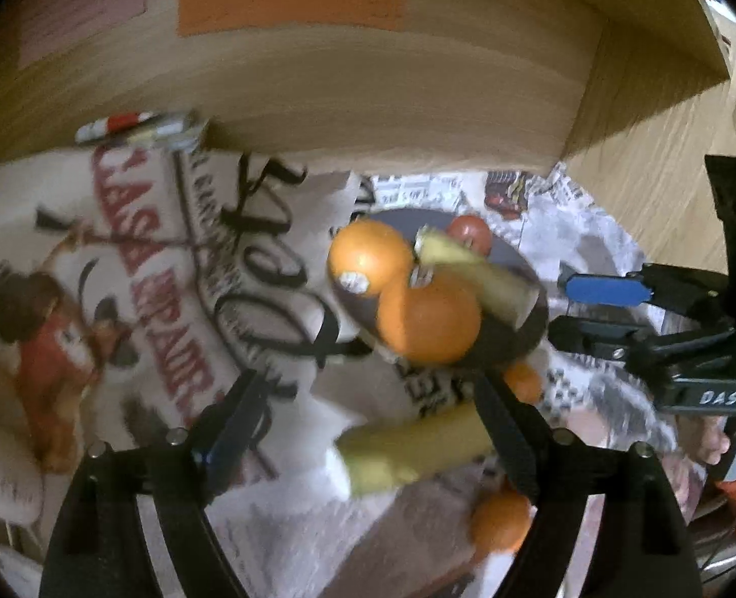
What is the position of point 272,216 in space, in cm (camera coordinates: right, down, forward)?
(-8.1, -7.0, 25.0)

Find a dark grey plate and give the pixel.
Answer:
[533, 318]

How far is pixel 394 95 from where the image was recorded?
0.269 m

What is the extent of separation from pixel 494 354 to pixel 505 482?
0.093m

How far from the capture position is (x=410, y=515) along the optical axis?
147 mm

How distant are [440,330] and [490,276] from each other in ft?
0.280

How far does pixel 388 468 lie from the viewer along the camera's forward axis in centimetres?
14.2

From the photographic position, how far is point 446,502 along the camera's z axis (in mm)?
153

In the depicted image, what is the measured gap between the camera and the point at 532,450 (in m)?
0.067

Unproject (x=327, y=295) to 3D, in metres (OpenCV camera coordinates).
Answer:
(-0.032, -0.002, 0.247)

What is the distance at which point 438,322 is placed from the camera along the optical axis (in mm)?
168

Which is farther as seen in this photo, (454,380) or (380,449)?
(454,380)

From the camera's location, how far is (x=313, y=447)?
0.172 metres

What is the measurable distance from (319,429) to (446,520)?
0.318 feet

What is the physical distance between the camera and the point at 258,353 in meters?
0.206

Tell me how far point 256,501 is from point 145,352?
5.38 inches

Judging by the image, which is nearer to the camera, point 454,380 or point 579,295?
point 579,295

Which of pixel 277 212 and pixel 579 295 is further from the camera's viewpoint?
pixel 277 212
